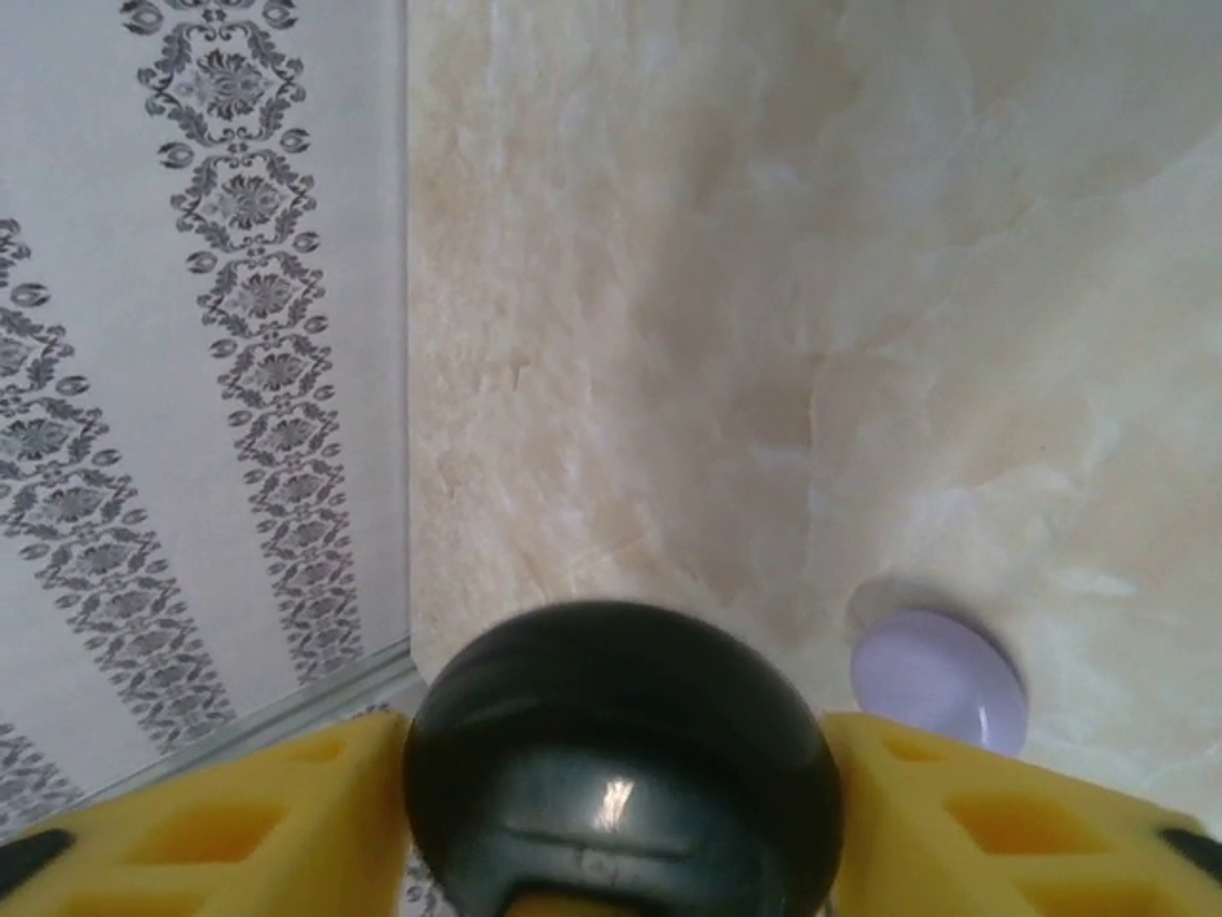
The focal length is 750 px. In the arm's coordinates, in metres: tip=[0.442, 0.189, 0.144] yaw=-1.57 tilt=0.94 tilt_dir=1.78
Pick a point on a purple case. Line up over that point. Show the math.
Purple case: at (938, 679)
Spot straight below the gripper: (616, 750)
Error right in the image ≈ -0.006 m (measured parallel to the ground, though from here the point appears right of the landing spot)
Error up in the image ≈ -0.076 m (measured parallel to the ground, though from here the point appears above the landing spot)
Image right, in the arm's axes = (cos(yaw), sin(yaw)) = (cos(-1.57), sin(-1.57)) = (0.001, -1.000)
Image up, in the arm's axes = (-sin(yaw), cos(yaw)) = (1.000, 0.001)
Move = error right * image right + error up * image up = -0.006 * (0.001, -1.000) + (-0.076) * (1.000, 0.001) = (-0.076, 0.006) m
New position = tip + move = (0.442, 0.189) + (-0.076, 0.006) = (0.366, 0.195) m
Length of the move = sqrt((-0.076)^2 + 0.006^2) = 0.076 m
Already lined up (within 0.02 m)? 0.076 >= 0.02, so no
